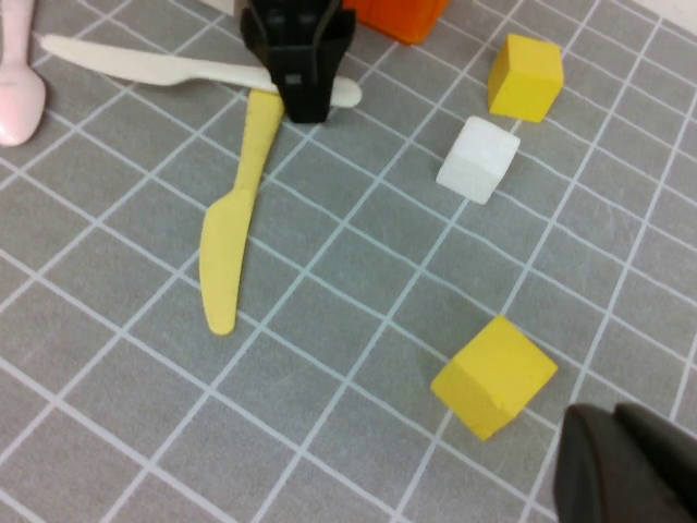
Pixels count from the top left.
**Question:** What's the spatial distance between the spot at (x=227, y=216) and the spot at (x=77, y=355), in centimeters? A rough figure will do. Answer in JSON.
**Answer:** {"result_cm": 10}

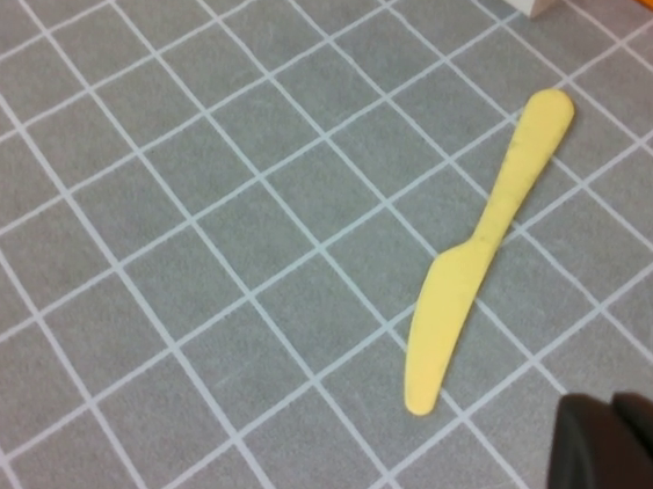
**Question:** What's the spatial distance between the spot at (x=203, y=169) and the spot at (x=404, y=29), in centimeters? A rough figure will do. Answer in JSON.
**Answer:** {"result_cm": 13}

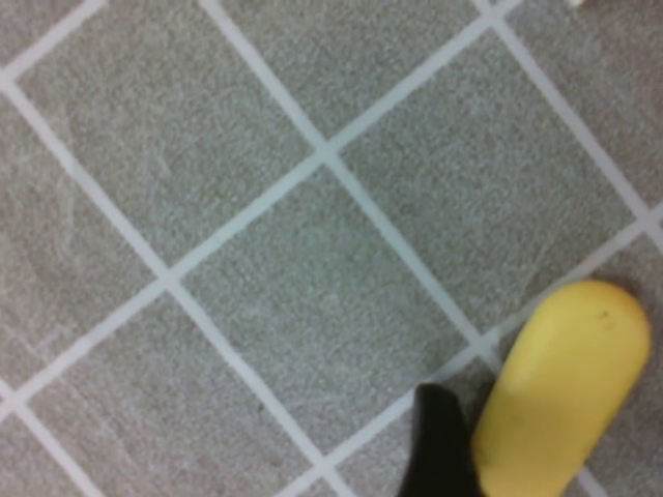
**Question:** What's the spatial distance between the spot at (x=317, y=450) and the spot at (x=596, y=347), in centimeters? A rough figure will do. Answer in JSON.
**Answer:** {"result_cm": 5}

